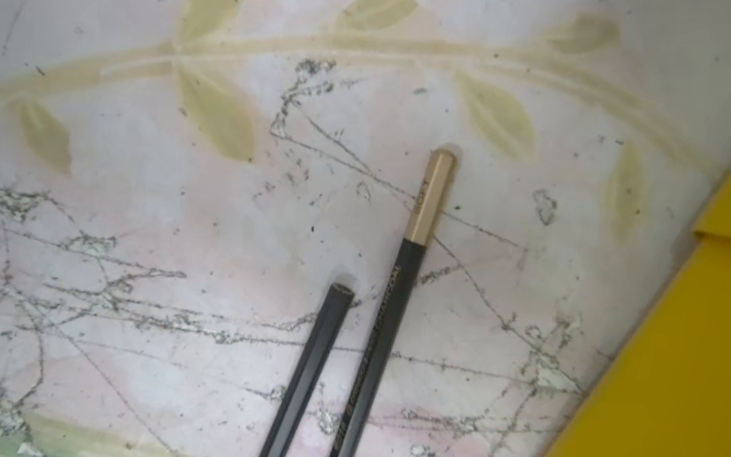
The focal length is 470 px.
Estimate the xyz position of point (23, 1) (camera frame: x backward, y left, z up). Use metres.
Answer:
(-0.126, 0.093, 0.057)

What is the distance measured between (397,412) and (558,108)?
0.320 feet

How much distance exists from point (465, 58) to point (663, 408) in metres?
0.098

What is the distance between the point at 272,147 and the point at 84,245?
6.2 cm

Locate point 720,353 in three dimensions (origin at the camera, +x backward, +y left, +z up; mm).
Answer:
(-110, -82, -27)

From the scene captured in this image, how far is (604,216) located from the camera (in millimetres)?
142

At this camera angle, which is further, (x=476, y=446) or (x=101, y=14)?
(x=476, y=446)

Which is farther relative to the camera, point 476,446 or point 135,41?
point 476,446

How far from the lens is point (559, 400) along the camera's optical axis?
149 mm

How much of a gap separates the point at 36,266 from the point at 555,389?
0.163m

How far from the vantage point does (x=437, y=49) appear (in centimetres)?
13.4

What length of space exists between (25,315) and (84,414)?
0.034m

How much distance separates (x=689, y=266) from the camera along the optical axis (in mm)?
135

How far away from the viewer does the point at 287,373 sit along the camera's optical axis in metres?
0.143

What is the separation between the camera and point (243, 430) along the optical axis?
0.475ft

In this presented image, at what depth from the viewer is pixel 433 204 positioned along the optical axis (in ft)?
0.435

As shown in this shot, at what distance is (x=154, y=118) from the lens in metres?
0.132

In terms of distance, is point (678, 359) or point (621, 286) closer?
point (678, 359)

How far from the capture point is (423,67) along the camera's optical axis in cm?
13.4

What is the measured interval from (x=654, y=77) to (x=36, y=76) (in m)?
0.173

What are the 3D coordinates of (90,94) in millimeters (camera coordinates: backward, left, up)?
(-130, 78, 35)
